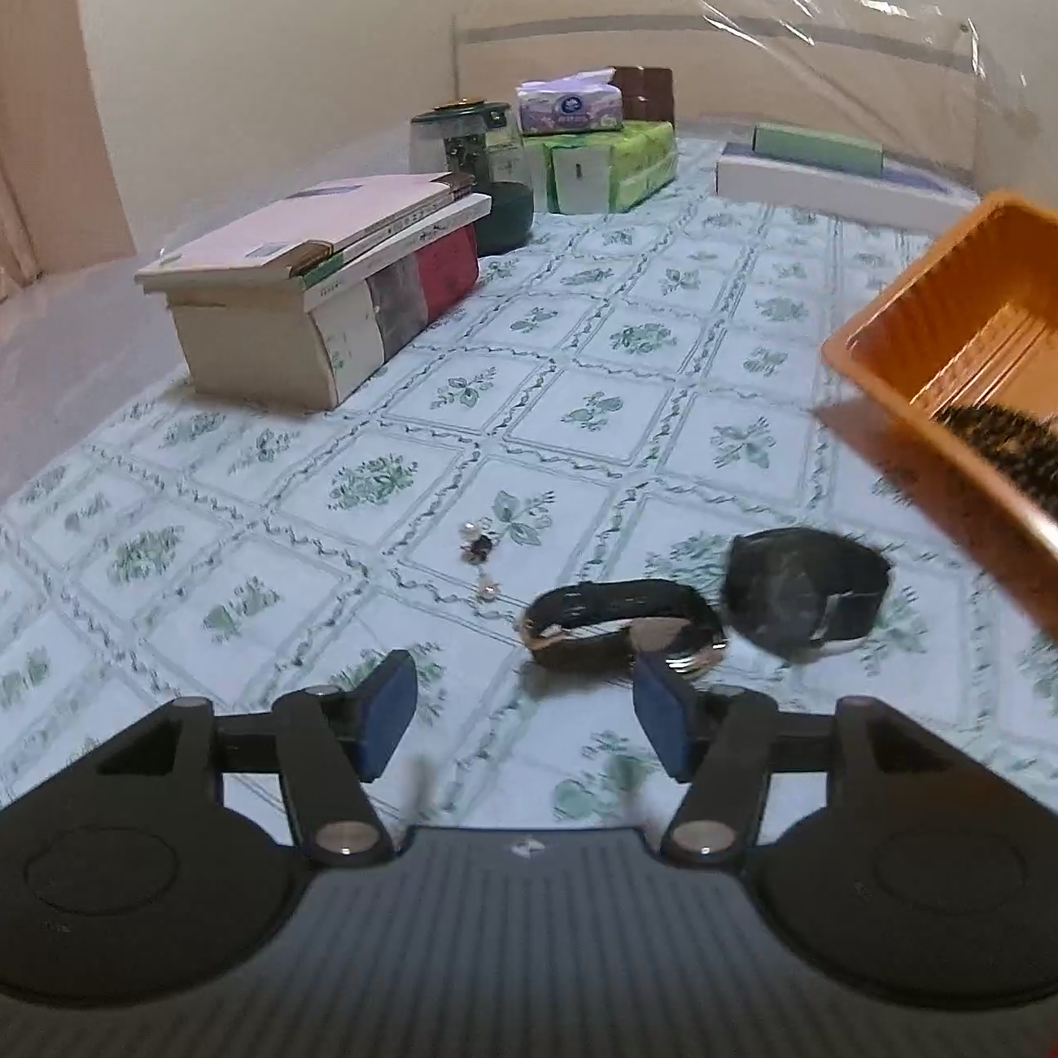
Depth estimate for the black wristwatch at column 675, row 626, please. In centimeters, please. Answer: Approximately 19.8 cm.
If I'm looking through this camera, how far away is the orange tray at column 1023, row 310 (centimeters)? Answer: The orange tray at column 1023, row 310 sits about 28.3 cm away.
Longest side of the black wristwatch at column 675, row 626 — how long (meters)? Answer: It measures roughly 0.068 m.
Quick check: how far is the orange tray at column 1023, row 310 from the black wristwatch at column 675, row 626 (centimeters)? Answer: Roughly 33.8 cm in a straight line.
